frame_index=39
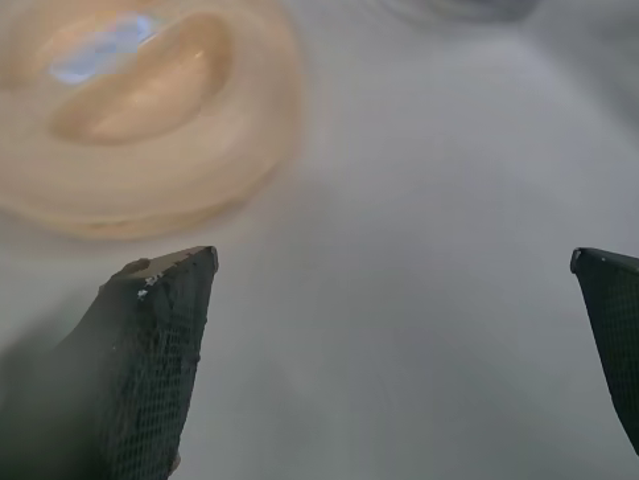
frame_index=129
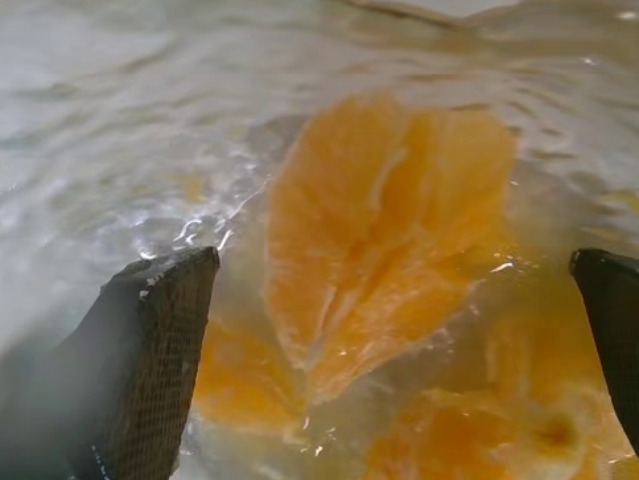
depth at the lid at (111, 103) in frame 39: 19.0 cm
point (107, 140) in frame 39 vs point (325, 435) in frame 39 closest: point (325, 435) in frame 39
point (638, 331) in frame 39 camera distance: 7.8 cm
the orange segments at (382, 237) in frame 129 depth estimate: 8.5 cm
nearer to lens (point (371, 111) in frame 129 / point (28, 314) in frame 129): point (371, 111) in frame 129
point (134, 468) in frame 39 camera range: 6.5 cm
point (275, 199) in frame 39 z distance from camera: 18.5 cm
